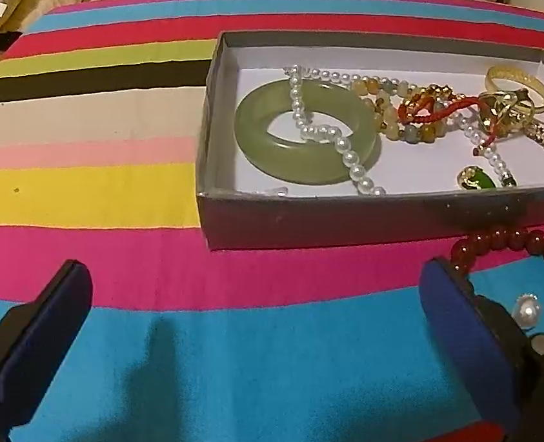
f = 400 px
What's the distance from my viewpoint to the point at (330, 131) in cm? 19.0 centimeters
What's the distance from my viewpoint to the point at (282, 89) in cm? 23.0 centimeters
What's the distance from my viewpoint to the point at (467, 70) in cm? 29.1 centimeters
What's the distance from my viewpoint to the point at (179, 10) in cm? 38.9 centimeters
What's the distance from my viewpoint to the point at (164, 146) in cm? 22.4 centimeters
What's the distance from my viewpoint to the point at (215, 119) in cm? 20.7 centimeters
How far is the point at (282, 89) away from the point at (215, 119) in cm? 5.0 centimeters
